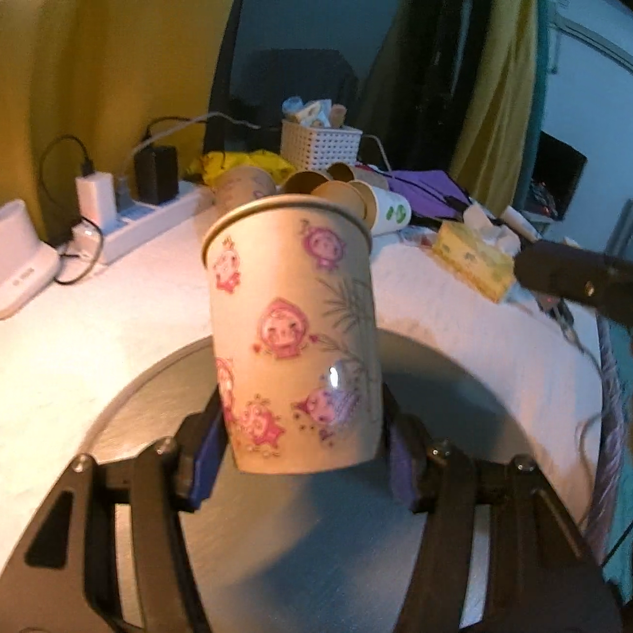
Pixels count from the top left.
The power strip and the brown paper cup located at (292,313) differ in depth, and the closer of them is the brown paper cup.
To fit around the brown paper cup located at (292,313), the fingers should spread 2.1 inches.
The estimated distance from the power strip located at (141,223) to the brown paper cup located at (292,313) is 11.0 inches.
